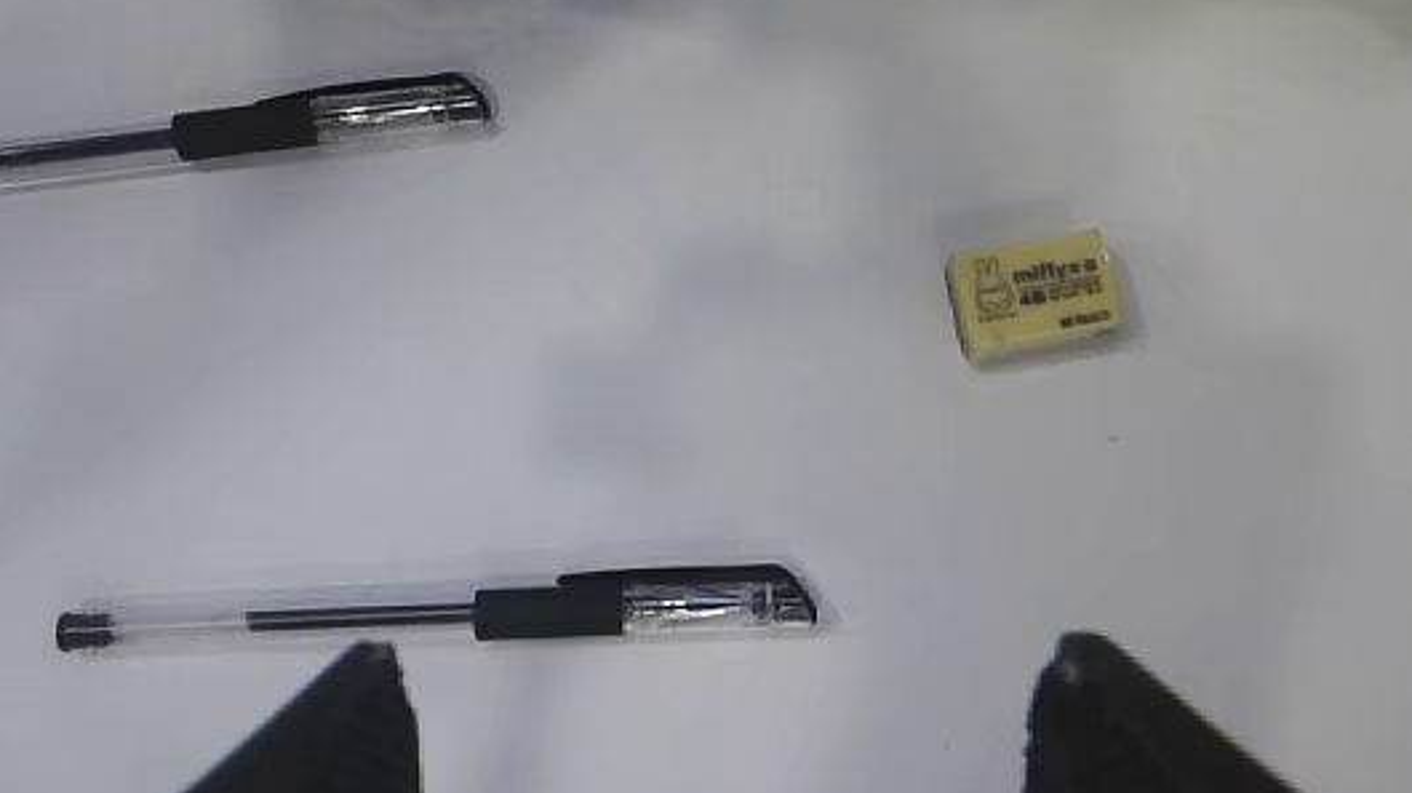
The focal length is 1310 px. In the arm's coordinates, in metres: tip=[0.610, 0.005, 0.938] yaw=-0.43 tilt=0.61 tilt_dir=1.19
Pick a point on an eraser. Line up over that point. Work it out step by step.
Eraser: pixel (1036, 292)
Spot straight below the gripper: (724, 656)
Gap right in the image ≈ 0.066 m
Gap up in the image ≈ 0.074 m
Image right, in the arm's axes = (cos(yaw), sin(yaw)) = (cos(-0.43), sin(-0.43)) = (0.909, -0.417)
Image up, in the arm's axes = (-sin(yaw), cos(yaw)) = (0.417, 0.909)
Move = gap right · image right + gap up · image up = 0.066 · (0.909, -0.417) + 0.074 · (0.417, 0.909) = (0.091, 0.040) m
Target = tip + move = (0.610, 0.005) + (0.091, 0.040) = (0.701, 0.045) m
Length of the move = √(0.091² + 0.040²) = 0.099 m
Already lined up (within 0.02 m)? 0.099 ≥ 0.02, so no
